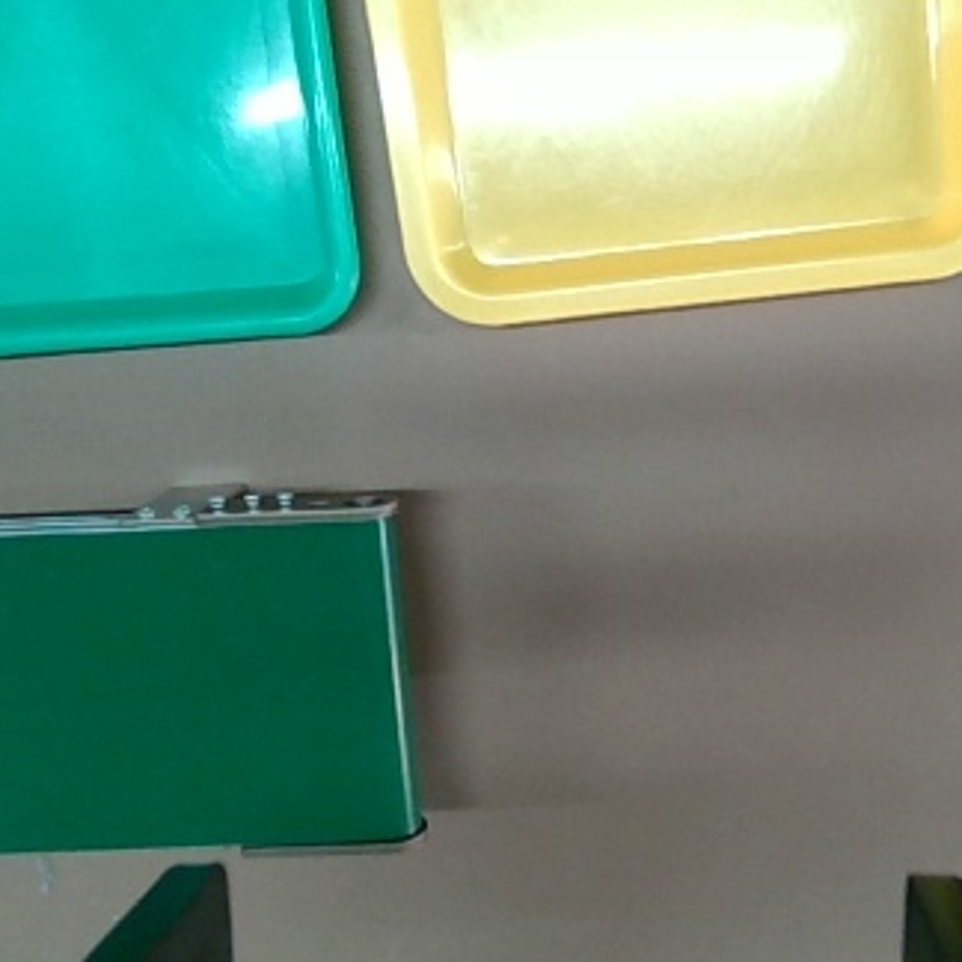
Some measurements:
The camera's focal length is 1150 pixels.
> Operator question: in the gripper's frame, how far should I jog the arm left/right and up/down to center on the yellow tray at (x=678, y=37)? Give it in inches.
1.0 inches to the right, then 8.4 inches up
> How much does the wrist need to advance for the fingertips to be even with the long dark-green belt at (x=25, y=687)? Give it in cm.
32.7 centimeters
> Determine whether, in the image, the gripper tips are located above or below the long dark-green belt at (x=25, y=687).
below
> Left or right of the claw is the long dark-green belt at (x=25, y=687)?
left
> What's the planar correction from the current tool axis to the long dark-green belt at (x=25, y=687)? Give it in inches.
10.2 inches to the left, then 2.6 inches down
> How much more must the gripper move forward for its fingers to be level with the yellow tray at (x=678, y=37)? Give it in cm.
36.3 centimeters
